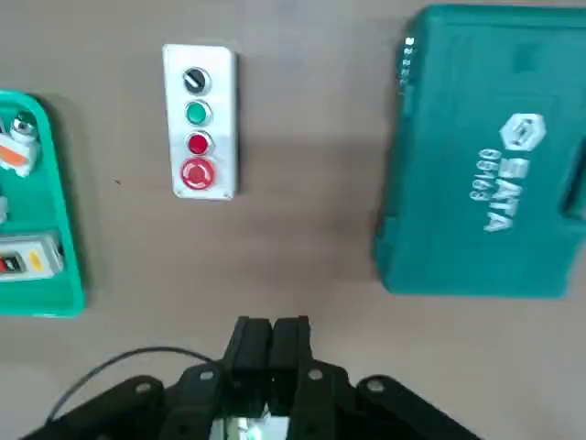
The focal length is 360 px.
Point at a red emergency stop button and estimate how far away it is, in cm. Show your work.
Pixel: (196, 173)
Edge pixels: (180, 173), (215, 173)
Apparent size = 215 - 180 = 35 px
True size: about 3.9 cm
Depth = focal length * true size / apparent size = 360 * 3.9 / 35 = 40.1 cm
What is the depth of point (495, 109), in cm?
38.5
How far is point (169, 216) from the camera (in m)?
0.515
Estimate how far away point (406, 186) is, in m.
0.422
